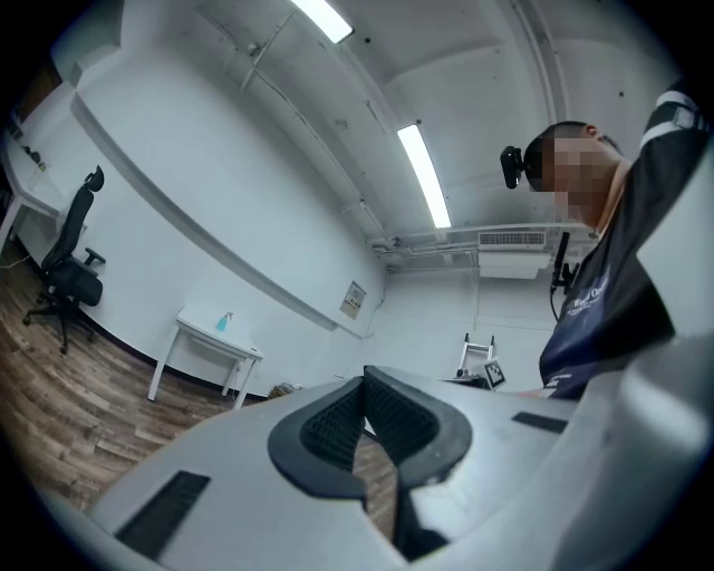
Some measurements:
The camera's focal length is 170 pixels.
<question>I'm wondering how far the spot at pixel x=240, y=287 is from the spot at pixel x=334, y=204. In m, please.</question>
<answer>1.76 m</answer>
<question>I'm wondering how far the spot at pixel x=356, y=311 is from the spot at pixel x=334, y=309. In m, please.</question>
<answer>0.52 m</answer>
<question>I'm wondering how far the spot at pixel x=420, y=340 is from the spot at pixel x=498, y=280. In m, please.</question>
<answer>1.63 m</answer>
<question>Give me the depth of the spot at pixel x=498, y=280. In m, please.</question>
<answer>2.31 m</answer>
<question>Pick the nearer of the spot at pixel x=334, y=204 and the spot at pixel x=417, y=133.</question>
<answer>the spot at pixel x=417, y=133</answer>
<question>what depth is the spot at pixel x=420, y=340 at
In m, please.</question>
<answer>2.52 m</answer>
